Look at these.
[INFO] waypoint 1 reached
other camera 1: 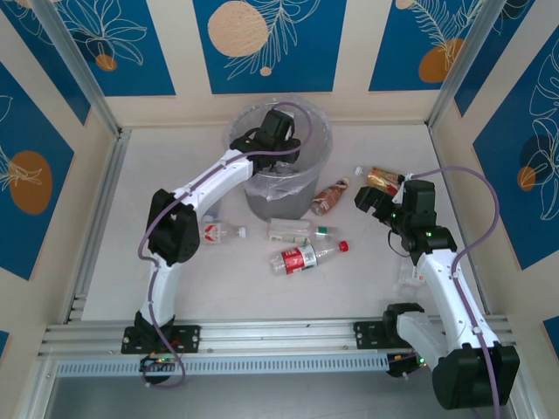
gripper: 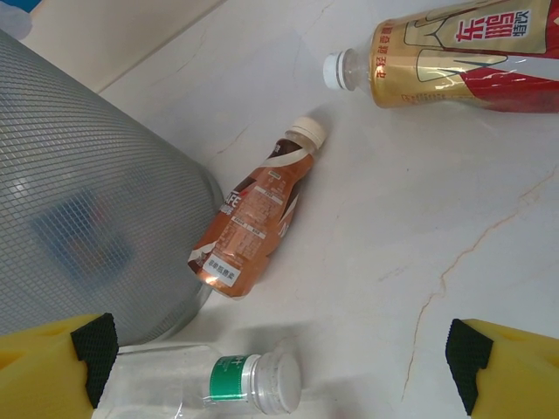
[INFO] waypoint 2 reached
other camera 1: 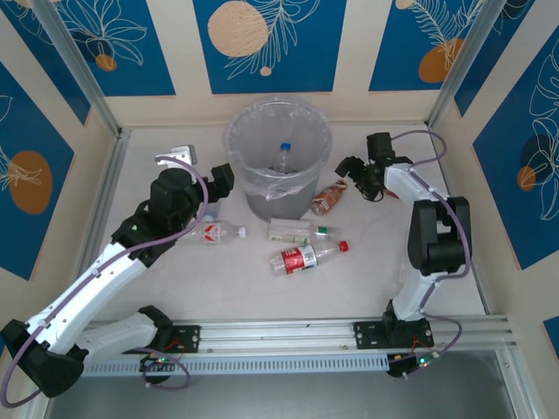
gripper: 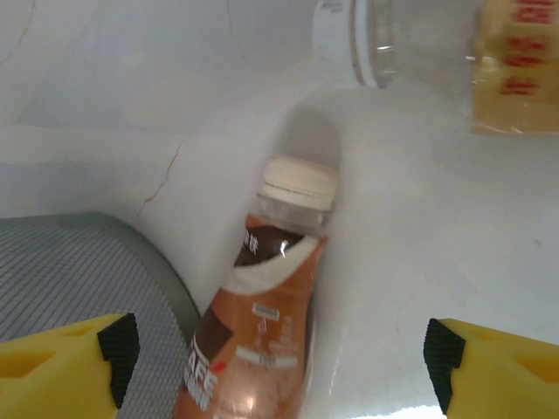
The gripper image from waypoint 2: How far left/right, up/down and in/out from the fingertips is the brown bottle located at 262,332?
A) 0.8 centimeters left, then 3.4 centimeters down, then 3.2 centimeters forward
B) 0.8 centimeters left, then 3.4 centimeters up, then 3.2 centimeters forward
A
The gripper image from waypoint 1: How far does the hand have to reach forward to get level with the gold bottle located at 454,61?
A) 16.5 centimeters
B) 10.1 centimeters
A
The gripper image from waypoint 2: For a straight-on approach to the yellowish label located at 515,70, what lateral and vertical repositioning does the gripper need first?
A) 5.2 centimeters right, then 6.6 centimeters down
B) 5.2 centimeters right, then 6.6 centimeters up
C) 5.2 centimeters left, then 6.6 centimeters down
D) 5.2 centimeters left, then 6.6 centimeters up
B
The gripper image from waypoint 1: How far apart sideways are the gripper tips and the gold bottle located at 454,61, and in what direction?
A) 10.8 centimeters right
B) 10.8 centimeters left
A
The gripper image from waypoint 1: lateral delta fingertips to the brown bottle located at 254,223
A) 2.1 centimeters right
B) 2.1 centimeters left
B
